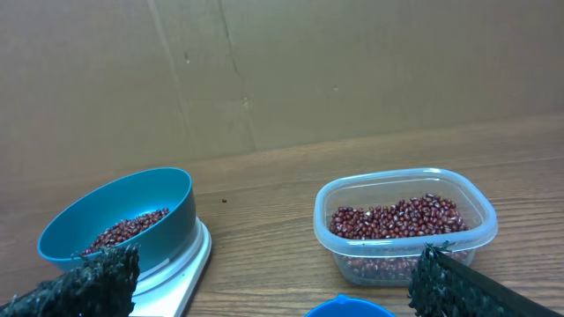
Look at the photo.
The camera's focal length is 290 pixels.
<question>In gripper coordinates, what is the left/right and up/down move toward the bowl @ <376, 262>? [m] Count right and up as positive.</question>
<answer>0.085, -0.118</answer>
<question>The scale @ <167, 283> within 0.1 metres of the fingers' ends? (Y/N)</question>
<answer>N.</answer>
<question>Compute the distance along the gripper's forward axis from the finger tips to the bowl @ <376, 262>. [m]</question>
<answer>0.119</answer>
